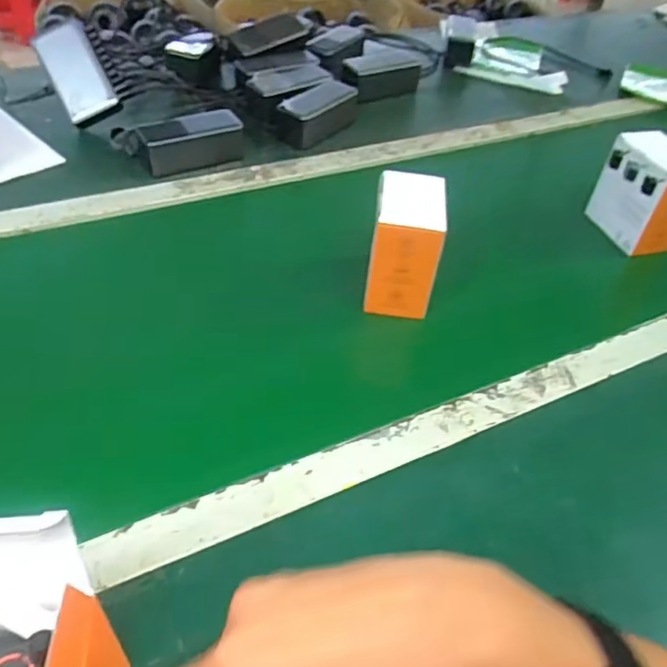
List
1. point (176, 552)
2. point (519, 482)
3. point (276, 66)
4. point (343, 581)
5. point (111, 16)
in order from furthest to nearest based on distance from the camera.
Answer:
point (111, 16)
point (276, 66)
point (519, 482)
point (176, 552)
point (343, 581)

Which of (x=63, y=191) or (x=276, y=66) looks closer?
(x=63, y=191)

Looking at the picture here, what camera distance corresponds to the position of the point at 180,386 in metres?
0.606

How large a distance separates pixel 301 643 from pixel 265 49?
0.894m

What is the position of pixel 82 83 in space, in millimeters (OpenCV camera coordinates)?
(-329, -328, 778)

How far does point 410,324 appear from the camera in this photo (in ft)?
2.059

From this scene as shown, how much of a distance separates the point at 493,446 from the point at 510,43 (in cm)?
96.8

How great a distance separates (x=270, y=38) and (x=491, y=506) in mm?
805

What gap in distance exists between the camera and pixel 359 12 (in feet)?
6.954

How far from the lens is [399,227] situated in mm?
549

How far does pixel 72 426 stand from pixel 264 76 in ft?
1.862

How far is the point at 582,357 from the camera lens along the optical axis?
0.585m

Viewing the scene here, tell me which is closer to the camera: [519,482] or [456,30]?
[519,482]

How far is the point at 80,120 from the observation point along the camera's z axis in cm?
78.9

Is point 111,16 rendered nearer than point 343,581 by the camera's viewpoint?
No

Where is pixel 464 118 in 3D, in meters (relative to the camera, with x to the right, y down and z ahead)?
(0.238, -0.390, 1.075)

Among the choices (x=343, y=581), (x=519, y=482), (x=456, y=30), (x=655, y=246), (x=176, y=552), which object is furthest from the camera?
(x=456, y=30)

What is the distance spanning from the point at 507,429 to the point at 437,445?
0.210ft

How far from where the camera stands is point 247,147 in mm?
787

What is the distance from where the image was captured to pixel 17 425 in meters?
0.552

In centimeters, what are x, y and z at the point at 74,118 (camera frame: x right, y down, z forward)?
(-34.4, -28.6, 79.0)

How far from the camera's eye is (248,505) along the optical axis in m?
0.442

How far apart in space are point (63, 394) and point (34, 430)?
0.042 meters
